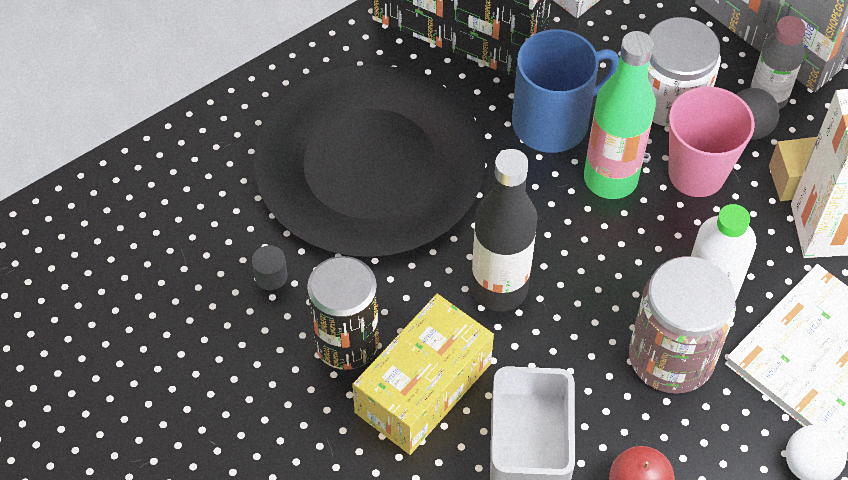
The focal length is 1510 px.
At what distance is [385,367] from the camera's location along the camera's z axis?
1461 millimetres

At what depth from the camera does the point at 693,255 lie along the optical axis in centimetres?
153.0

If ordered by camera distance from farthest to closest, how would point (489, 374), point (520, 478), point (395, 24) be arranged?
1. point (395, 24)
2. point (489, 374)
3. point (520, 478)

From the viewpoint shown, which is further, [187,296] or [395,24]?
[395,24]

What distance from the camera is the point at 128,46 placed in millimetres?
2840

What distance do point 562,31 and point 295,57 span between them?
319mm

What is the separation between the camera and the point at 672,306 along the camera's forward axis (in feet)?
4.665

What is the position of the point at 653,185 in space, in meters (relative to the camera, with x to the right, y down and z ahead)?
(0.251, -0.059, 1.653)

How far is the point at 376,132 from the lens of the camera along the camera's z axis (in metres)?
1.682

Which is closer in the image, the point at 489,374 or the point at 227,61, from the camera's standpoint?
the point at 489,374

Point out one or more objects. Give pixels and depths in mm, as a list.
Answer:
- bottle (504, 237): 1448 mm
- bin (532, 424): 1501 mm

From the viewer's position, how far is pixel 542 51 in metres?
1.650

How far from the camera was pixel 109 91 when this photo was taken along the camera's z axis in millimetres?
2786

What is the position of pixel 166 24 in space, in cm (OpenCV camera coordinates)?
(-48.8, -40.8, 286.8)

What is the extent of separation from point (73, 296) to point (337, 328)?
1.012 feet

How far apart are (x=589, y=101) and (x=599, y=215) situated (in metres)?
0.123

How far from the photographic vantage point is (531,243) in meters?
1.480

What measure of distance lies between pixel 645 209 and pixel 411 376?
13.79 inches
